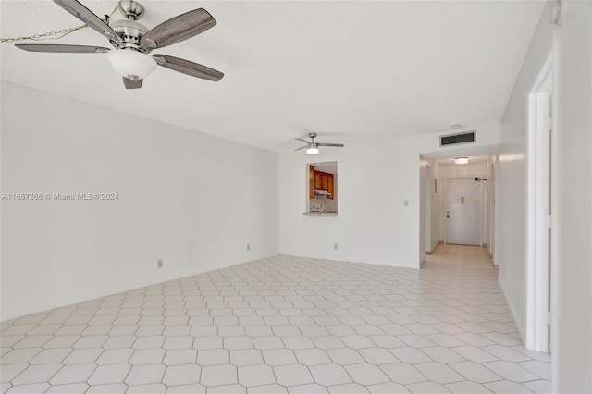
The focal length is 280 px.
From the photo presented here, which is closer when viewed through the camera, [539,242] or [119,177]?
[539,242]

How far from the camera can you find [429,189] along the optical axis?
6.46 m

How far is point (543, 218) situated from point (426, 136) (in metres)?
3.08

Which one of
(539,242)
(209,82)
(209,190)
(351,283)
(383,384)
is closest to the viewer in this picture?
(383,384)

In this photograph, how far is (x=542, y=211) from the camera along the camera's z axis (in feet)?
7.02

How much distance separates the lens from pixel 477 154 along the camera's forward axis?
5.22 meters

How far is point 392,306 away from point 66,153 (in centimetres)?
417

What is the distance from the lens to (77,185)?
3361mm

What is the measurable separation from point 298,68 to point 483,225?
7.51 meters

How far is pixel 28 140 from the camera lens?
2.99 m

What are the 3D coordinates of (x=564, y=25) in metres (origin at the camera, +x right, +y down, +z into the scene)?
(1.30, -0.83, 1.36)

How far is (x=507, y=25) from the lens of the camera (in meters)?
1.92

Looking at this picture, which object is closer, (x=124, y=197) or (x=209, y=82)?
(x=209, y=82)

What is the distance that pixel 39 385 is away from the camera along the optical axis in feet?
5.92

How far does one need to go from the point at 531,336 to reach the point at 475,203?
21.3ft

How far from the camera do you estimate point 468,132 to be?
4.54m

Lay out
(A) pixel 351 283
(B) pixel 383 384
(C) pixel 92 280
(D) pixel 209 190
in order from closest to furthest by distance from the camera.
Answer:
(B) pixel 383 384, (C) pixel 92 280, (A) pixel 351 283, (D) pixel 209 190

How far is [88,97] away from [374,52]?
319cm

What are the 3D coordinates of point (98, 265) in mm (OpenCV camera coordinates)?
(-2461, 859, 3500)

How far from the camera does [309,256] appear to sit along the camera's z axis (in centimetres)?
616

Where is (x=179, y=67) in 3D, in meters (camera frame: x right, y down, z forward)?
(-0.80, -0.89, 1.93)

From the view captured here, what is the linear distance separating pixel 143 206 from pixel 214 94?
1.97 metres

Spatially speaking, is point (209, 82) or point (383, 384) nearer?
point (383, 384)
